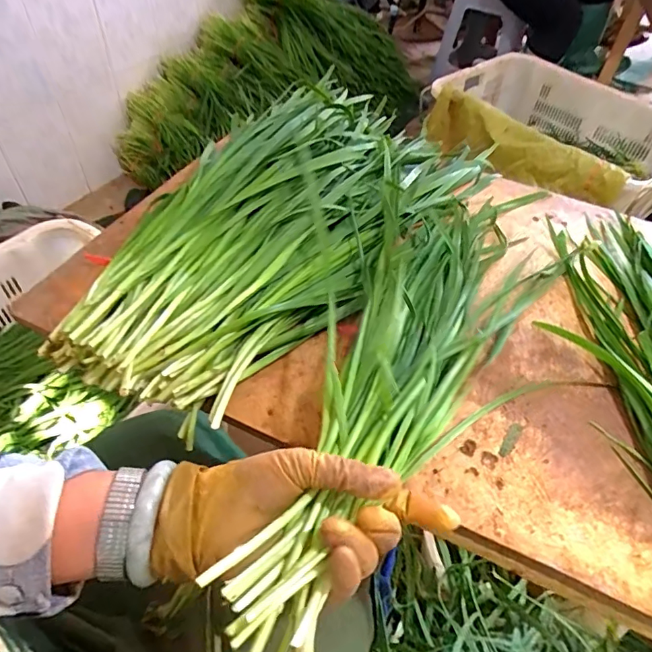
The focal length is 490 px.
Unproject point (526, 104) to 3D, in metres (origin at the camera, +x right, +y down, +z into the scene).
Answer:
(0.637, -0.704, 1.550)

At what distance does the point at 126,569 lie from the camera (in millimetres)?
273

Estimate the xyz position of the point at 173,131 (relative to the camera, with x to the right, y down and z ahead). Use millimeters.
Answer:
(-428, -545, 1366)

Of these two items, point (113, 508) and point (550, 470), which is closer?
point (113, 508)

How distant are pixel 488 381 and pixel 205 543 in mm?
261

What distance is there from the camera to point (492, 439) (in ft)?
1.247

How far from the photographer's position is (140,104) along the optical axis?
133.9 centimetres

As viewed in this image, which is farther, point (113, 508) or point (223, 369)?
point (223, 369)

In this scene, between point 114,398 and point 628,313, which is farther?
point 114,398

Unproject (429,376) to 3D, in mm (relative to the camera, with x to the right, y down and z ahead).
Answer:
(76, 37, 360)

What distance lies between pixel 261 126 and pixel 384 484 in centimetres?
42.0

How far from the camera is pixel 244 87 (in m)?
1.504

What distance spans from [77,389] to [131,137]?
0.899 meters

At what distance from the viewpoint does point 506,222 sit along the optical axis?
550 mm

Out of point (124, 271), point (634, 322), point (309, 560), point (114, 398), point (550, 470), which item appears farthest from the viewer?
point (114, 398)

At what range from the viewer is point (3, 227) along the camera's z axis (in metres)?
1.101

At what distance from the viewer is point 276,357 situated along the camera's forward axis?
413 mm

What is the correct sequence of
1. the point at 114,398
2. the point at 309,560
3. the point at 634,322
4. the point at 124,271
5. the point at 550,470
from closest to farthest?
the point at 309,560 < the point at 550,470 < the point at 124,271 < the point at 634,322 < the point at 114,398

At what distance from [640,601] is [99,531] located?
33.3cm

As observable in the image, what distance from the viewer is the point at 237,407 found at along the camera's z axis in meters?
0.383

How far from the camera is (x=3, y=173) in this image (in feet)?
4.050

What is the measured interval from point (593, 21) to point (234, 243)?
1.907m

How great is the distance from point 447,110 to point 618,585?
1282 millimetres
